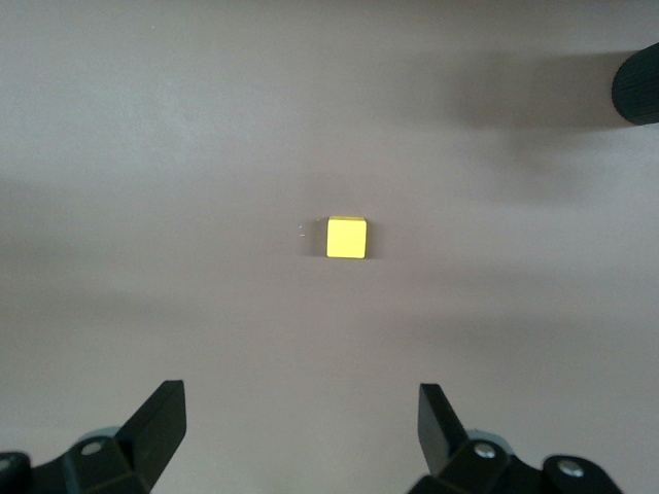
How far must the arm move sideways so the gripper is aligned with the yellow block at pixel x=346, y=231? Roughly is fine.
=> 3 cm right.
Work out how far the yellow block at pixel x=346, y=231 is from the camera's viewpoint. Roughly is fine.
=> Roughly 52 cm.
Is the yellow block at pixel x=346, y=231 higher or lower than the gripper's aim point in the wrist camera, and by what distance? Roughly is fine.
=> 4 cm up.
